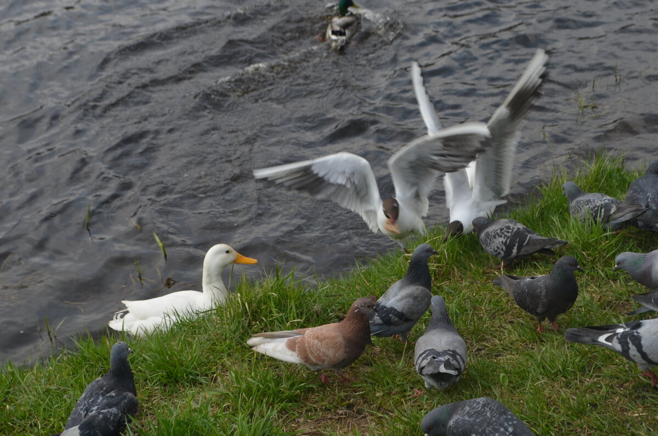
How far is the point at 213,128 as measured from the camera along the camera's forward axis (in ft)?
29.5

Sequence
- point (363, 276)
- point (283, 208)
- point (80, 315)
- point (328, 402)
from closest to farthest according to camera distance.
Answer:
point (328, 402) < point (363, 276) < point (80, 315) < point (283, 208)

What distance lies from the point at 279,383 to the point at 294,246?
3.61 metres

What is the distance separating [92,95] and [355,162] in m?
5.77

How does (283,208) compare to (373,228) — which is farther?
(283,208)

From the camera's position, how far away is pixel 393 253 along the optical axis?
20.1 ft

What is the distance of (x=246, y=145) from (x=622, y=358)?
20.5 feet

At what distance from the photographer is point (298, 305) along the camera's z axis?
13.4 ft

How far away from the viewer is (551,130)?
8.18 metres

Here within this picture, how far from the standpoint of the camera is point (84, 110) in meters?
9.31

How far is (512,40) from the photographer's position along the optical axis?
1013cm

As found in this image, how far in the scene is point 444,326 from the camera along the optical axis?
3594 mm

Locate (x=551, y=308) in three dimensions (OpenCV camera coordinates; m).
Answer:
(1.34, 0.54, 3.60)

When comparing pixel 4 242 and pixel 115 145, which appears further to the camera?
pixel 115 145

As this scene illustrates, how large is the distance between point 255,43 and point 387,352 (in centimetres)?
811

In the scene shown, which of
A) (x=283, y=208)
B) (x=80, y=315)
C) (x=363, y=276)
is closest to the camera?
(x=363, y=276)

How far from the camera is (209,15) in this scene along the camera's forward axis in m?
11.5

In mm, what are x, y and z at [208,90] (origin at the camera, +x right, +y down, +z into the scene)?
(-1941, -2052, 9648)

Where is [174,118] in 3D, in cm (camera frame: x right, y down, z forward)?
(-236, -153, 916)

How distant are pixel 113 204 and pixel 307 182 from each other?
129 inches

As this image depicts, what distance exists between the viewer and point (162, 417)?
2.99m

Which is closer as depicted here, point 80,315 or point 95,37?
point 80,315

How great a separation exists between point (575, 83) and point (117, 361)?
7.96 meters
